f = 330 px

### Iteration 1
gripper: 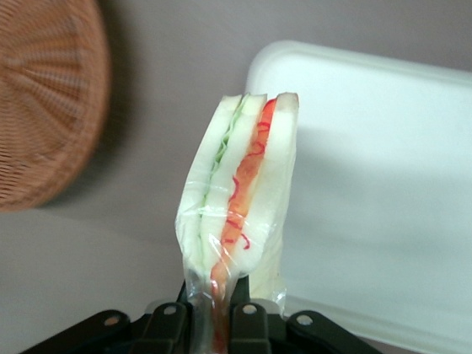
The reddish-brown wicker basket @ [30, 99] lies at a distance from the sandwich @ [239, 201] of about 11.8 inches.
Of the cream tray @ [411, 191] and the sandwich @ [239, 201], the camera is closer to the sandwich.

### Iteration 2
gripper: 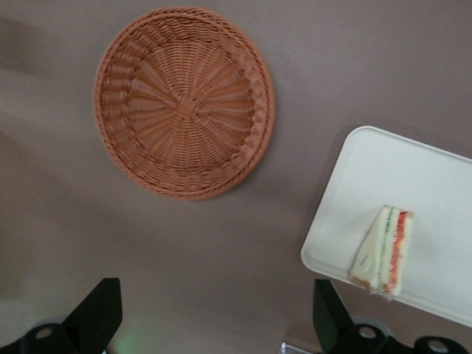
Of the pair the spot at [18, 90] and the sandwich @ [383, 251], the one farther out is the spot at [18, 90].
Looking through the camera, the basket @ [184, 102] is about 21.4 inches away.
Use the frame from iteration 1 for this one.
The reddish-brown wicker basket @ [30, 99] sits 13.3 inches from the camera.
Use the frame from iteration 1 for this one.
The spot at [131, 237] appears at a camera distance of 14.7 inches.
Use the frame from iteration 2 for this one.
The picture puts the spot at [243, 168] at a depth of 20.0 inches.
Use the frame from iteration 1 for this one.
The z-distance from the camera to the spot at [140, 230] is 14.5 inches.
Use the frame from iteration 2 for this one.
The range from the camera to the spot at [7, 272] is 27.5 inches.
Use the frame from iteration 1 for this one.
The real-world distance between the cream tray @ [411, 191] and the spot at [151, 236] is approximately 10.7 inches.
